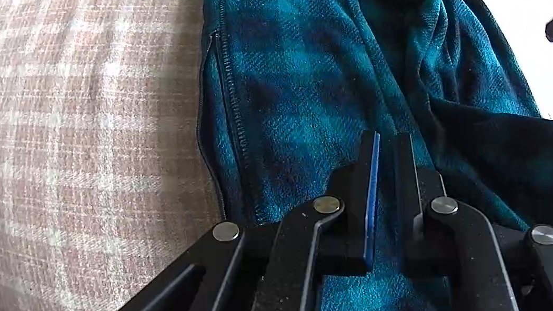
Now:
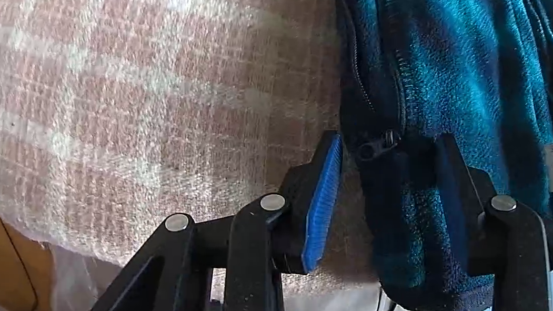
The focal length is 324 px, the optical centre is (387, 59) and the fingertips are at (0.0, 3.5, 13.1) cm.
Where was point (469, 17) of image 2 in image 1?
[326, 135]
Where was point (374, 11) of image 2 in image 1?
[234, 164]
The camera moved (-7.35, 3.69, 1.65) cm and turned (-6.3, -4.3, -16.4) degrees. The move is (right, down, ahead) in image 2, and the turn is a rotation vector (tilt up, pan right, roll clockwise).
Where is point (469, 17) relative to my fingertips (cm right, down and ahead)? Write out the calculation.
In image 1: (326, 135)
Lens distortion: small
Without the rotation = (326, 135) rotated by (6.3, 4.3, 16.4) degrees = (338, 82)
Shift in x = 338 - 469 = -131 px
Pixels from centre = 338 - 387 = -49 px
Depth = (focal length × move right - pixels from centre × move ahead) / shift = (324 × (-7.35) - (-49) × 1.65) / (-131) = (-2381.4 - (-80.85)) / (-131) = -2300.55 / (-131) = 17.6 cm
Right of the camera = (x - centre x) × depth / focal length = (469 - 387) × 17.6 / 324 = 4.5 cm
Down from the camera = (y - centre y) × depth / focal length = (17 - 59) × 17.6 / 324 = -2.3 cm
Offset = (right, down, depth) - fingertips = (4.5, -2.3, 17.6) - (0.0, 3.5, 13.1) = (4.5, -5.8, 4.5) cm
Between the fingers? no
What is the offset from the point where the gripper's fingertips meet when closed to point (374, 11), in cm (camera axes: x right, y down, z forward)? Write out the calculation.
In image 1: (234, 164)
Lens distortion: too large to triangulate
Estimated depth ≈ 14.3 cm
Right of the camera = (x - centre x) × depth / focal length = (374 - 387) × 14.3 / 324 = -0.6 cm
Down from the camera = (y - centre y) × depth / focal length = (11 - 59) × 14.3 / 324 = -2.1 cm
Offset = (right, down, depth) - fingertips = (-0.6, -2.1, 14.3) - (0.0, 3.5, 13.1) = (-0.6, -5.6, 1.2) cm
Between the fingers? no
